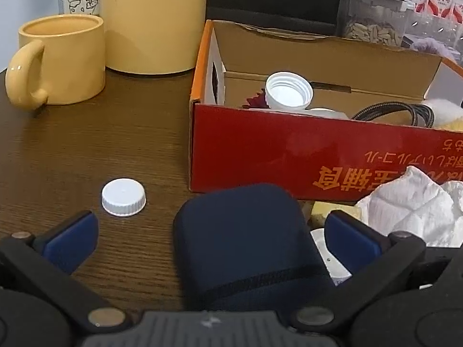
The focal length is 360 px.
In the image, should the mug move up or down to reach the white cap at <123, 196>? Down.
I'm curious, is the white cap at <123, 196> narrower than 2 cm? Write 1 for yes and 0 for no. 0
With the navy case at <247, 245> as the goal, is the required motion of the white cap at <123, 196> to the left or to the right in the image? Right.
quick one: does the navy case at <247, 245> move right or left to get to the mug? Left.
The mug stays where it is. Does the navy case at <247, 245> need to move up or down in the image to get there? Up.
